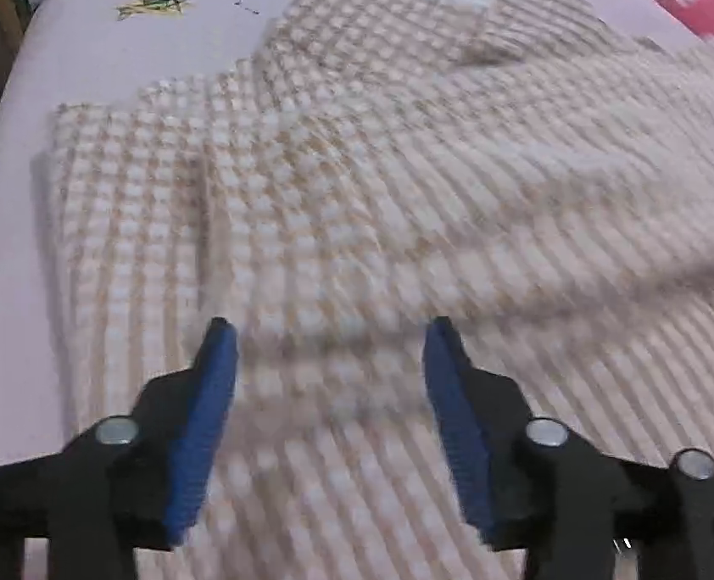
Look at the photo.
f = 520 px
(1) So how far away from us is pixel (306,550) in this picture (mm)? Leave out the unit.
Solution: 156
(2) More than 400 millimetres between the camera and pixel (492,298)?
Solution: no
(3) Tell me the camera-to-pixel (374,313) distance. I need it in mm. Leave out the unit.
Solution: 179
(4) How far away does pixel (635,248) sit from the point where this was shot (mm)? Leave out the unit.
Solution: 201
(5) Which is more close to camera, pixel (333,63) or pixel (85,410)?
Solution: pixel (85,410)
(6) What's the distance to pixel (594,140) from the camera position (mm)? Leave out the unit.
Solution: 244
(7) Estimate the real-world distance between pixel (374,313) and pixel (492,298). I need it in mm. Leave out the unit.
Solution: 45
